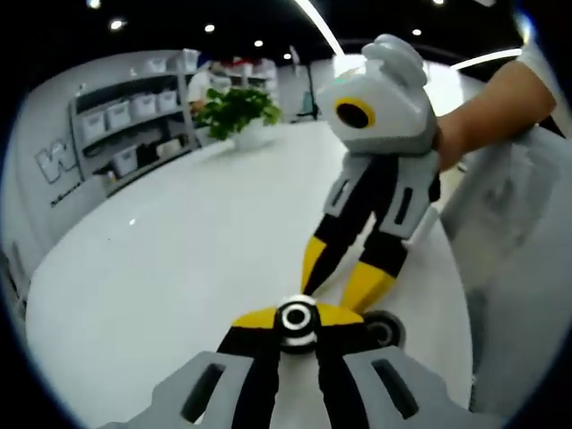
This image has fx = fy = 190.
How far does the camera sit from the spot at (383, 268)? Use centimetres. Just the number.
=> 10.3
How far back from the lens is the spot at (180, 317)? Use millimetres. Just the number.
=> 136
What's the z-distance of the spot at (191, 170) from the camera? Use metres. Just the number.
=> 0.623
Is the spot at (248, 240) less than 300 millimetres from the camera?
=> Yes
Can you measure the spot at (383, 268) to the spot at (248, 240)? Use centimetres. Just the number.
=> 16.5
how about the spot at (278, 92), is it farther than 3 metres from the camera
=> Yes
